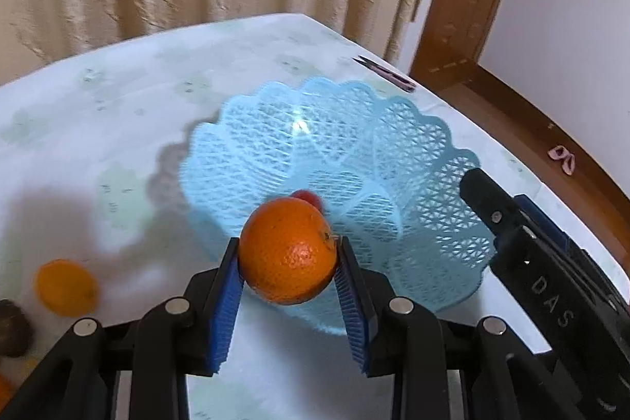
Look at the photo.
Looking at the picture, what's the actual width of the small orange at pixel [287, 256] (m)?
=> 0.034
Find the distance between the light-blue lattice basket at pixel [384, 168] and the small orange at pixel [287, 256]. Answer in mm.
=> 189
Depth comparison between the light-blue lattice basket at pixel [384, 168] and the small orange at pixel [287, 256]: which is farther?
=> light-blue lattice basket
